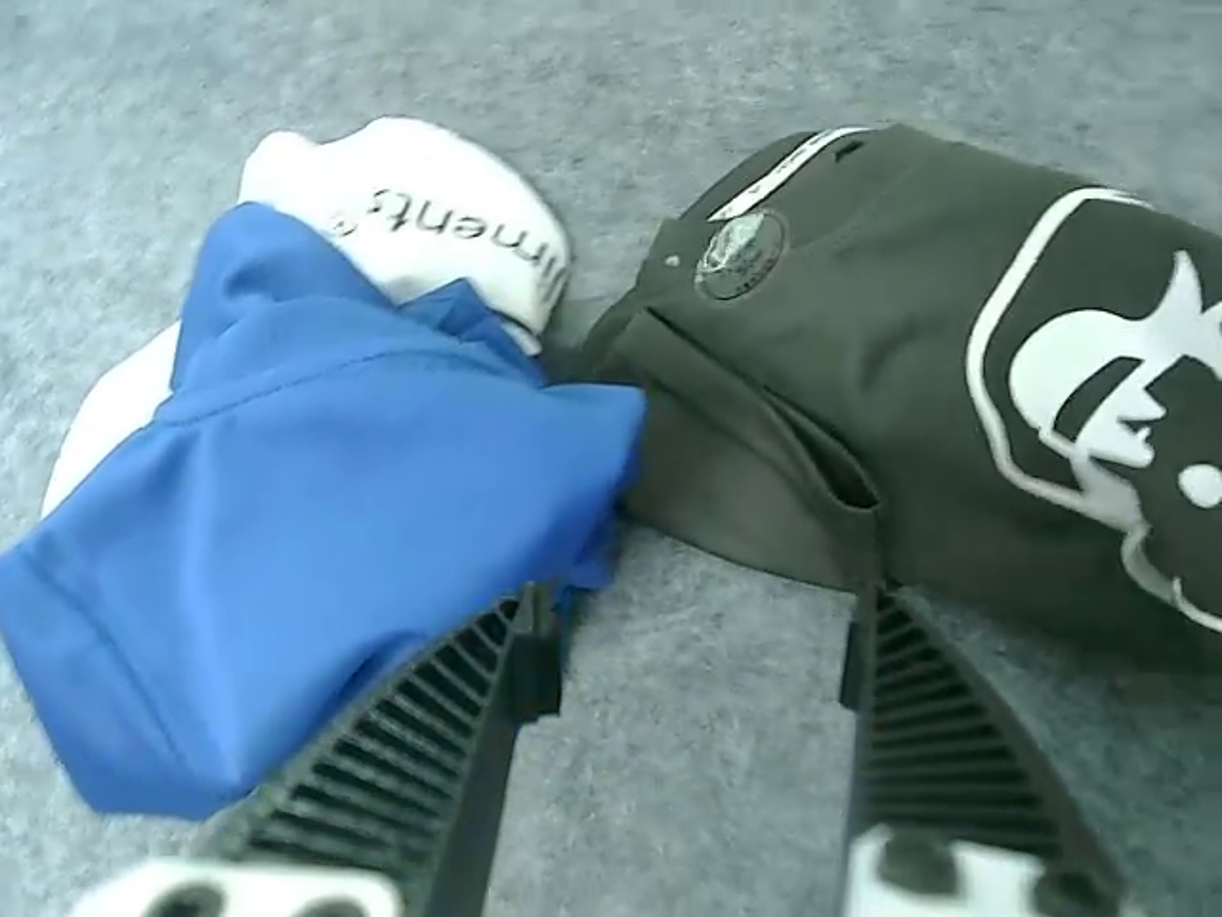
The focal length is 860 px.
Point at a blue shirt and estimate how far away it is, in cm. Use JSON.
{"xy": [323, 516], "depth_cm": 20.2}
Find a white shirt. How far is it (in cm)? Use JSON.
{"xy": [430, 201], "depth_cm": 31.4}
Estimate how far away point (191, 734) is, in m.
0.221
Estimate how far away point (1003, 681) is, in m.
0.272
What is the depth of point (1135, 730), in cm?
26.4
